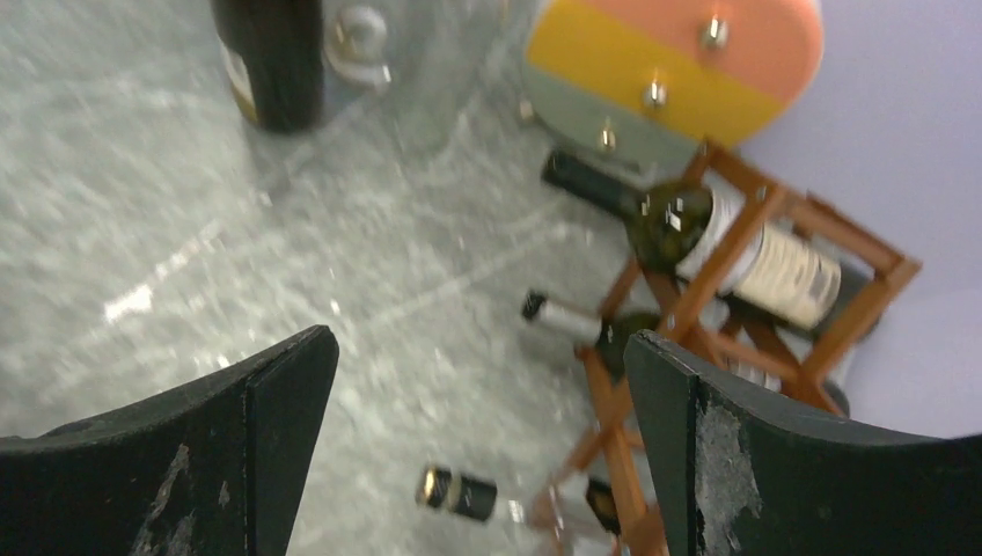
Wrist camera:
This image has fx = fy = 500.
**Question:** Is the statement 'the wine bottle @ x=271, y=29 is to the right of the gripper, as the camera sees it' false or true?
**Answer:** false

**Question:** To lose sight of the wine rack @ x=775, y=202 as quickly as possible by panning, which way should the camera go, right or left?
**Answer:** left

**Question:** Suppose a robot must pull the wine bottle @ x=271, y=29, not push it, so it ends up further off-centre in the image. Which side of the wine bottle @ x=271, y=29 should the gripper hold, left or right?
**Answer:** left

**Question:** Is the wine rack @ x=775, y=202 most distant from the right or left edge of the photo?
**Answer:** left

